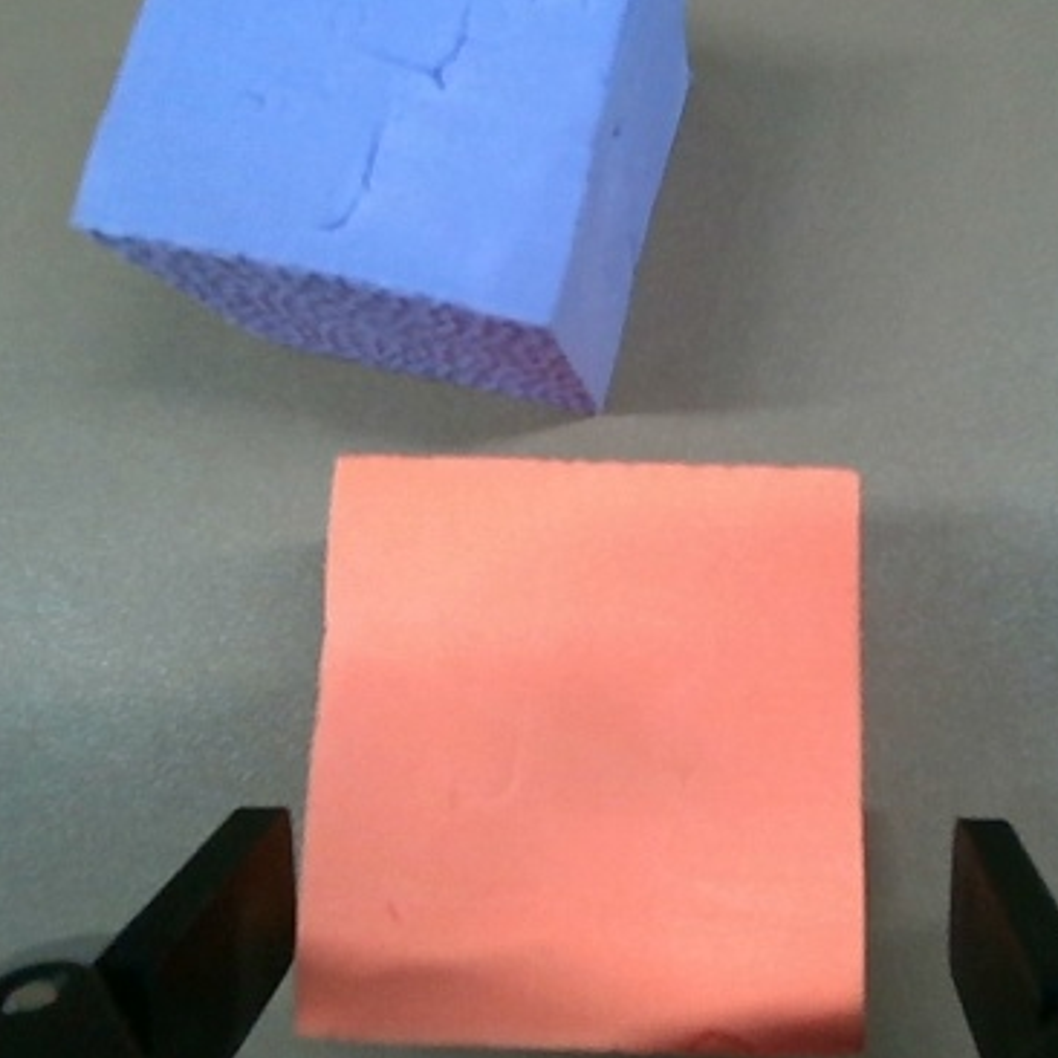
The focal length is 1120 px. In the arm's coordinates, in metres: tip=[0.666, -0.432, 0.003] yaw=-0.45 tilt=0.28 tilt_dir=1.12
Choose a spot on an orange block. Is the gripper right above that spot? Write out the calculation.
Orange block: at (591, 727)
Where the gripper would land: (623, 872)
Offset right in the picture ≈ 0.000 m
Offset up in the picture ≈ 0.023 m
Picture right, in the arm's axes = (cos(yaw), sin(yaw)) = (cos(-0.45), sin(-0.45)) = (0.900, -0.435)
Picture up, in the arm's axes = (-sin(yaw), cos(yaw)) = (0.435, 0.900)
Move = offset right × picture right + offset up × picture up = 0.000 × (0.900, -0.435) + 0.023 × (0.435, 0.900) = (0.010, 0.021) m
New position = tip + move = (0.666, -0.432) + (0.010, 0.021) = (0.676, -0.411) m
Distance to move = √(0.010² + 0.021²) = 0.023 m
Lined up (within 0.02 m)? 0.023 ≥ 0.02, so no
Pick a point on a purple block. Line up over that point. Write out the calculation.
Purple block: at (383, 91)
Where the gripper would land: (623, 872)
Offset right in the picture ≈ -0.025 m
Offset up in the picture ≈ 0.097 m
Picture right, in the arm's axes = (cos(yaw), sin(yaw)) = (cos(-0.45), sin(-0.45)) = (0.900, -0.435)
Picture up, in the arm's axes = (-sin(yaw), cos(yaw)) = (0.435, 0.900)
Move = offset right × picture right + offset up × picture up = -0.025 × (0.900, -0.435) + 0.097 × (0.435, 0.900) = (0.020, 0.098) m
New position = tip + move = (0.666, -0.432) + (0.020, 0.098) = (0.686, -0.334) m
Distance to move = √(0.020² + 0.098²) = 0.100 m
Lined up to begin with (within 0.02 m)? 0.100 ≥ 0.02, so no
